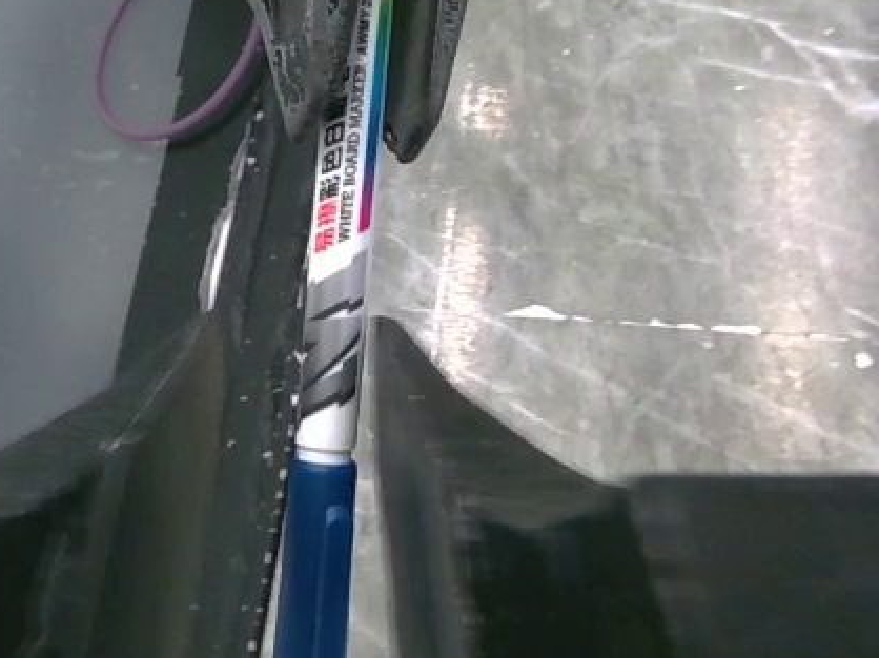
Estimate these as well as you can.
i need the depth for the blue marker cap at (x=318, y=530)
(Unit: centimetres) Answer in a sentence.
The z-distance from the camera to the blue marker cap at (x=318, y=530) is 12.7 cm.
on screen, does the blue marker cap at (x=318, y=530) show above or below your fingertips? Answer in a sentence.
In the photo, the blue marker cap at (x=318, y=530) is below the fingertips.
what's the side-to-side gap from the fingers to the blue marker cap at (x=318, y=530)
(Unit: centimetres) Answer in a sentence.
The side-to-side move that centers the gripper on the blue marker cap at (x=318, y=530) is 0.5 cm right.
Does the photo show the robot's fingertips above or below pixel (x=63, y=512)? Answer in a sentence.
The robot's fingertips appear above pixel (x=63, y=512) in the photo.
